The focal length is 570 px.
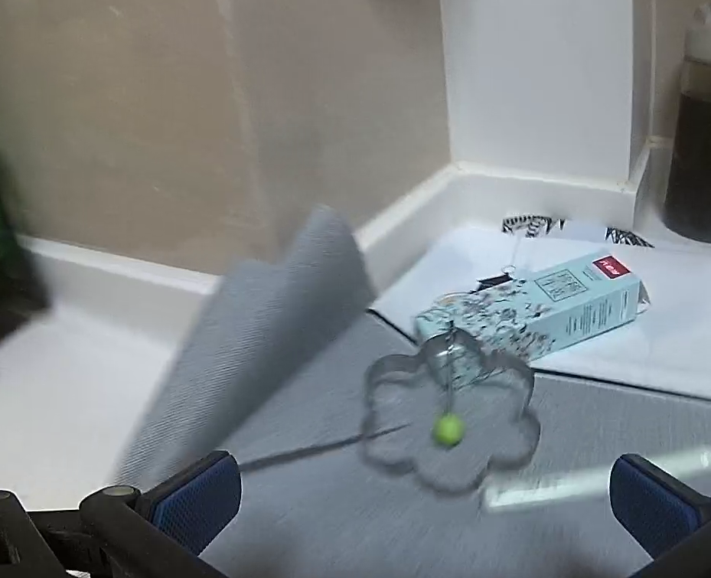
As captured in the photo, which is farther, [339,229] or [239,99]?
[339,229]

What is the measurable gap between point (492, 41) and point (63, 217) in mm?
362

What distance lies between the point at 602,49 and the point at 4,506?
41.9cm

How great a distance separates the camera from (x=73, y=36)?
306 mm

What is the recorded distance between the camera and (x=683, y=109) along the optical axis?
0.40 m

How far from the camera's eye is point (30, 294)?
1.487ft

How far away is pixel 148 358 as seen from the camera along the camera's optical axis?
0.38m

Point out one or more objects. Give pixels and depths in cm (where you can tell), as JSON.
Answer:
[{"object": "pale carton", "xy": [530, 307], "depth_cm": 30.9}, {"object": "flower-shaped wire strainer", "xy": [450, 422]}, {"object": "kitchen counter", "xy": [86, 337], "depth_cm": 42.4}]

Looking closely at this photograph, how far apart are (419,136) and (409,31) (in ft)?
0.26

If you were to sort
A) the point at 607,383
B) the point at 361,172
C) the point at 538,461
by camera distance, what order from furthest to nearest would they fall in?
the point at 361,172, the point at 607,383, the point at 538,461

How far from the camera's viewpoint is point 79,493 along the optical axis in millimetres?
277

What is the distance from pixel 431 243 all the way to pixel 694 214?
22.8 centimetres

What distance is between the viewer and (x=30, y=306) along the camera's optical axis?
1.495 ft

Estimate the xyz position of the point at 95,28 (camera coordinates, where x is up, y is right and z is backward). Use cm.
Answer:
(15.6, -16.0, -29.2)

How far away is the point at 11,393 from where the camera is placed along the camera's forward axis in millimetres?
375

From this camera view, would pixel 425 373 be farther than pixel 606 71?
No

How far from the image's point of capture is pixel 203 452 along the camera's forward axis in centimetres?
24.8

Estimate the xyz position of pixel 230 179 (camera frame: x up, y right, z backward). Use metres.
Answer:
(0.058, -0.066, -0.292)
